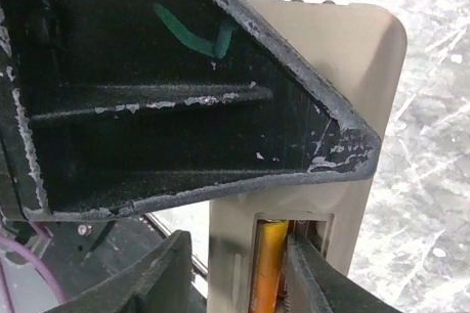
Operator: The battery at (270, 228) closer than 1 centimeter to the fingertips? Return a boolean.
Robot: false
